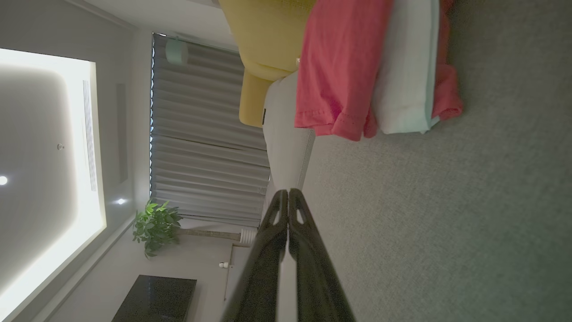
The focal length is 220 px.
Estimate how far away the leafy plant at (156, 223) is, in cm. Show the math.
True size ≈ 75.9 cm
Opposite edges: (153, 256), (159, 205)
Size in the image = √((159 − 153)² + (256 − 205)²) = 51 px
Distance = focal length × true size ÷ size in the image = 220 × 75.9 ÷ 51 = 327.4 cm
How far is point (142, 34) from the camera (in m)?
3.068
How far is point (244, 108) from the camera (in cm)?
282.5
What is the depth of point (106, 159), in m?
3.034
